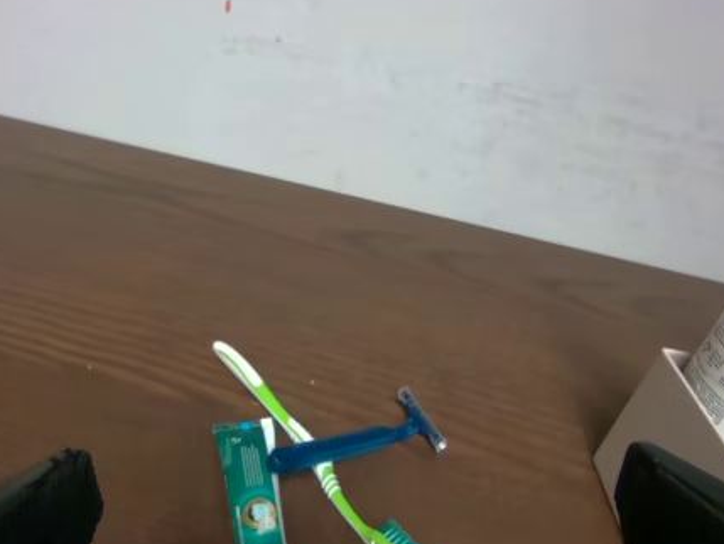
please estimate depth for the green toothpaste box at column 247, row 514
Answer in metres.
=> 0.246 metres
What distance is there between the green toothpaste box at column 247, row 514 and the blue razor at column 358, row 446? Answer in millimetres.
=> 81 millimetres
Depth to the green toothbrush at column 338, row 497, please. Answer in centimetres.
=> 27.4 centimetres
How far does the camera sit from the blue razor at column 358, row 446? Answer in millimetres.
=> 308 millimetres
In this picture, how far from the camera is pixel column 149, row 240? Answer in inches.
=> 18.1 inches
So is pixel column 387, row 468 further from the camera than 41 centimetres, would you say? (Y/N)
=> N
